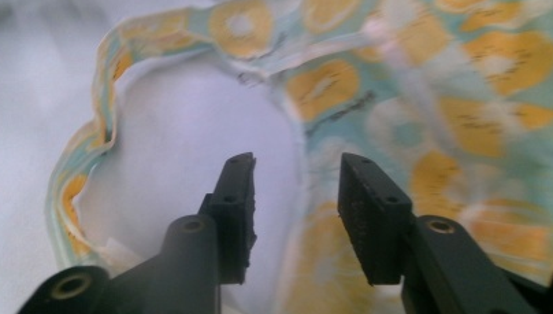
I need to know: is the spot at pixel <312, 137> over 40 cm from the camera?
Nope
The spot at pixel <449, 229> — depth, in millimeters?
67 mm
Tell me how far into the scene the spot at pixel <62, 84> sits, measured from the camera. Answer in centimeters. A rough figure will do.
21 cm
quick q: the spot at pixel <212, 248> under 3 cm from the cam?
Nope
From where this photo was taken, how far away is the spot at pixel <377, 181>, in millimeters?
80 mm
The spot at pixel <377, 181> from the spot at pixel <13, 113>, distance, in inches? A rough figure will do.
10 in
